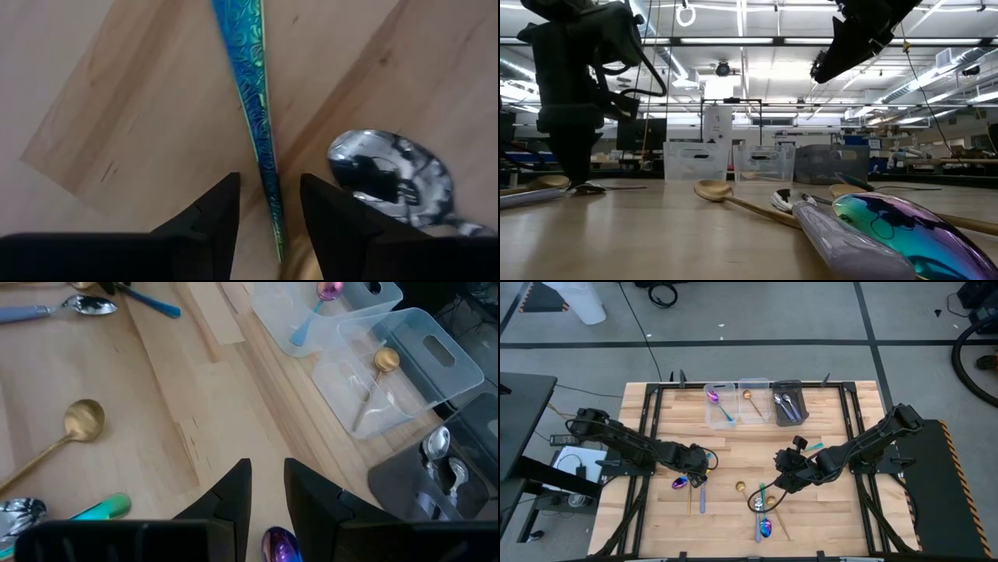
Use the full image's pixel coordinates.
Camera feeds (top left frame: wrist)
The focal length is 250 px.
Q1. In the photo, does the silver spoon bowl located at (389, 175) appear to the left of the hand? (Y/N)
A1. N.

